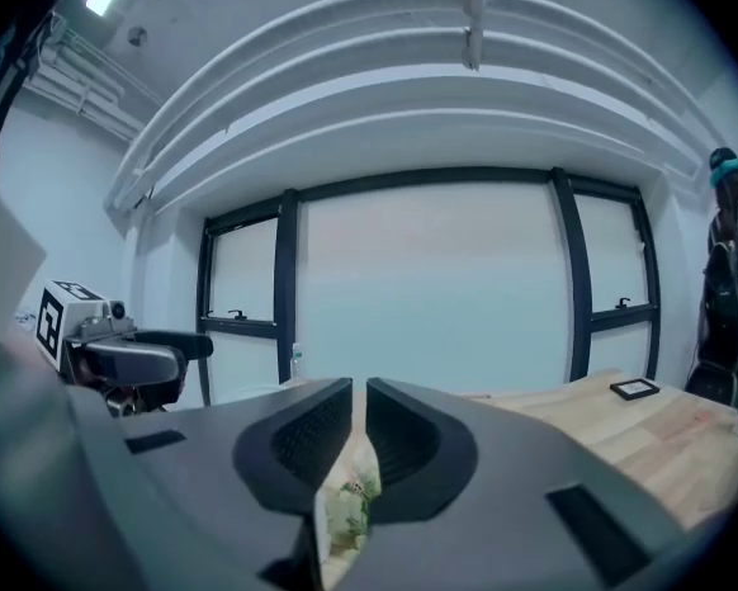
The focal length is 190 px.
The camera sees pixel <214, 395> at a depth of 1268 mm.
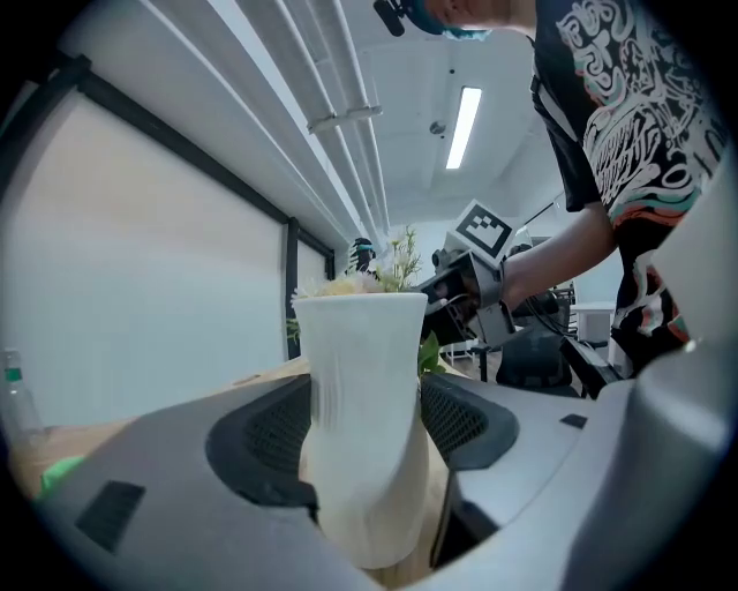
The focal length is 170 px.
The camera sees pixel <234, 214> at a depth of 872 mm.
